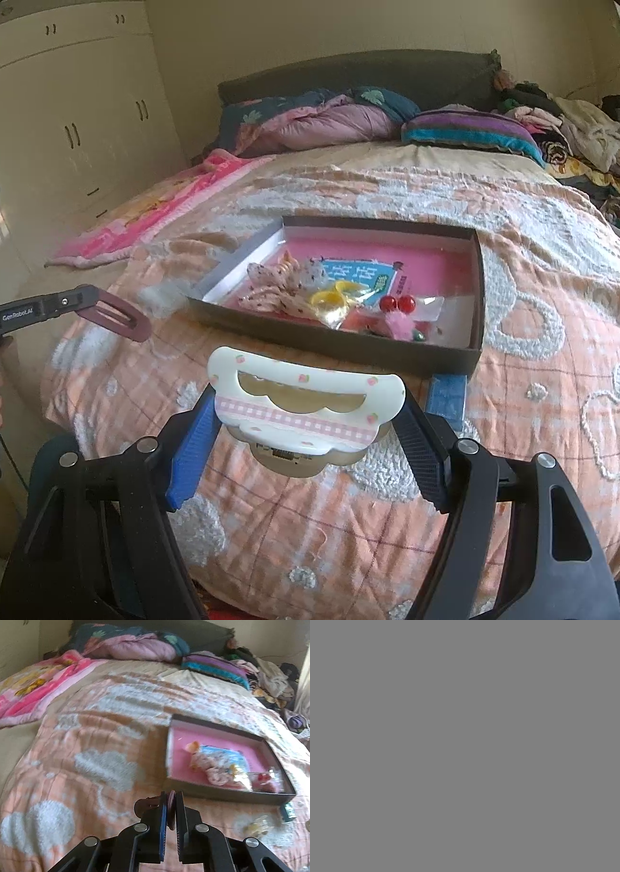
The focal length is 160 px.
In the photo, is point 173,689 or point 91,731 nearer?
point 91,731

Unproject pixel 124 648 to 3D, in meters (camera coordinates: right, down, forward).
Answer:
(-0.253, -0.762, 1.081)

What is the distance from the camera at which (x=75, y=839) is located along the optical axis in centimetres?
17.9

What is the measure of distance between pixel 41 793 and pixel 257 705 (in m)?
1.080

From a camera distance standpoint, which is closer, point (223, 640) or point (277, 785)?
point (277, 785)

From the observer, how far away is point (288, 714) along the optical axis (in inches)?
49.09

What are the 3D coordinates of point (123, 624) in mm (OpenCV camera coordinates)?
(-430, -1532, 1567)

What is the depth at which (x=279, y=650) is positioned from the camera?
1532 mm

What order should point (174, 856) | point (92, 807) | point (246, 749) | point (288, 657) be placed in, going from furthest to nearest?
point (288, 657) > point (246, 749) > point (92, 807) > point (174, 856)

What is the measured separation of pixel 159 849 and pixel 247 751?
0.418m

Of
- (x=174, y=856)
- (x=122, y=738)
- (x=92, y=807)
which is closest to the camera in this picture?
(x=174, y=856)

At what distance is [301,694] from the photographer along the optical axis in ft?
4.046

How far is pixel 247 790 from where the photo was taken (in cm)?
26.2

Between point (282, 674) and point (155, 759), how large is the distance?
2.145m

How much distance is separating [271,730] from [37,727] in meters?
0.869

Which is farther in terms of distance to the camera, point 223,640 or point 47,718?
point 223,640

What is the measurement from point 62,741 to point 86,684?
39.8 cm

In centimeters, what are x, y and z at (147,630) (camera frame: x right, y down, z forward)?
(-10.1, -107.1, 119.6)

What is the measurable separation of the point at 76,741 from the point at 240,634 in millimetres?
2427

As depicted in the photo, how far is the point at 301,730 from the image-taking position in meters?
1.128

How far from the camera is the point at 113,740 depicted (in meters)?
0.337

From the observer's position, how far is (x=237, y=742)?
0.420m

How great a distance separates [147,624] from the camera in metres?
1.572
